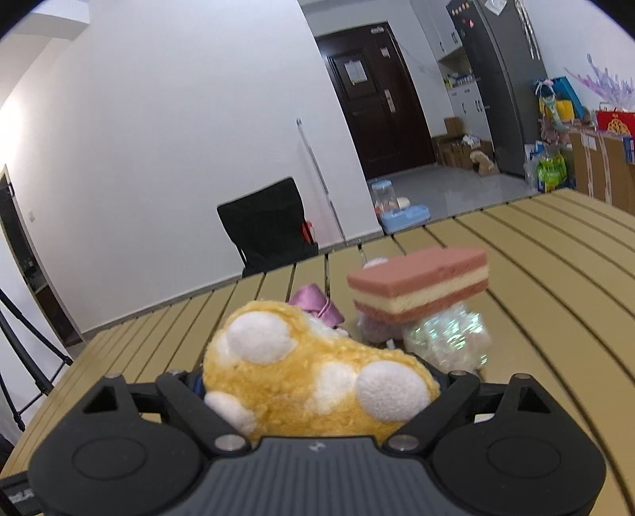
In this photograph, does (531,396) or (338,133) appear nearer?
(531,396)

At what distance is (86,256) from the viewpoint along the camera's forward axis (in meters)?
1.806

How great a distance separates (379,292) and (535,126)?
2.638m

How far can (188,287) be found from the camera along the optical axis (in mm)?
1910

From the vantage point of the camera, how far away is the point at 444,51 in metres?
2.545

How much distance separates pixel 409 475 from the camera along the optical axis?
0.046 metres

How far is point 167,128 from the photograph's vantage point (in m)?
1.421

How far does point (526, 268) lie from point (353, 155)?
1.428m

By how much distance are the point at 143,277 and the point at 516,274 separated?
2192 mm

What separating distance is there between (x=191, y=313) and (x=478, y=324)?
47.5cm

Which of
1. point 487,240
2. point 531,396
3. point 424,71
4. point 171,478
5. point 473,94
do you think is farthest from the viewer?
point 424,71

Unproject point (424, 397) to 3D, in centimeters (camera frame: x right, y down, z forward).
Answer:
(3.2, 3.3, 8.0)

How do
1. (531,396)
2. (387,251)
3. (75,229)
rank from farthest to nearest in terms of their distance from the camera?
(75,229) → (387,251) → (531,396)

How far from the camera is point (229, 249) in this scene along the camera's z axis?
5.837 feet

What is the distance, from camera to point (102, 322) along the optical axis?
2.094 metres

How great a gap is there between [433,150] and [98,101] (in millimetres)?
3832

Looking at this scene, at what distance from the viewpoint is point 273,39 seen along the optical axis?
3.930ft

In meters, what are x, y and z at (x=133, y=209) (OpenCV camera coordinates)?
(-1.239, -0.519, 1.648)

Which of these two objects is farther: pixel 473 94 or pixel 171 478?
pixel 473 94

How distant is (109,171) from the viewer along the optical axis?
1515 millimetres

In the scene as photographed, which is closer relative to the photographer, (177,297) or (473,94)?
(177,297)

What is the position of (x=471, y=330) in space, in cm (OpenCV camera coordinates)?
(10.2, 2.9, 17.7)

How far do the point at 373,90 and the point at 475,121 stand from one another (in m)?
1.368
